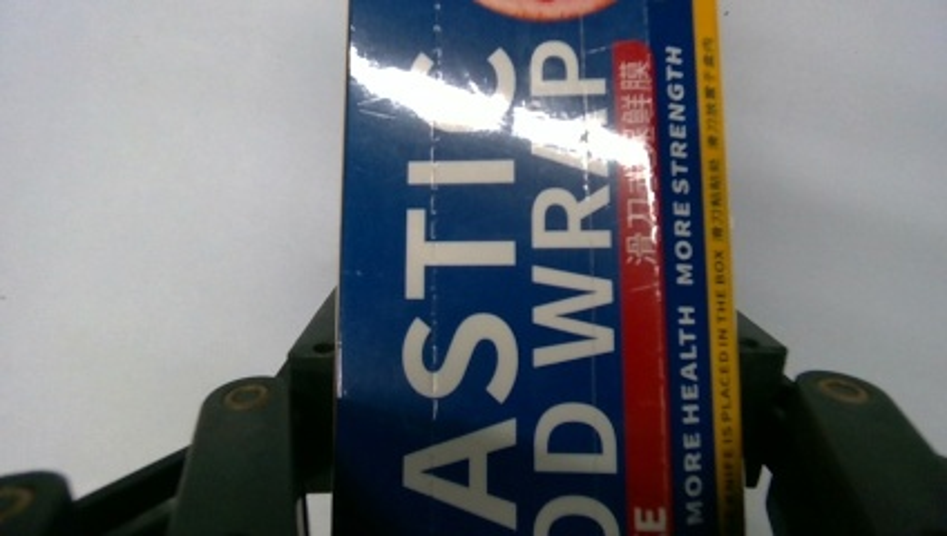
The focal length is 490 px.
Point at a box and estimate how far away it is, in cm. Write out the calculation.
Pixel: (525, 224)
Endpoints: (340, 268), (731, 268)
Size in pixels = 731 - 340 = 391 px
Actual size ≈ 4.5 cm
Depth = focal length · actual size / size in pixels = 490 · 4.5 / 391 = 5.6 cm
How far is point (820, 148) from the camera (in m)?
0.120
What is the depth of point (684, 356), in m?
0.054
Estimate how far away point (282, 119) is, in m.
0.126
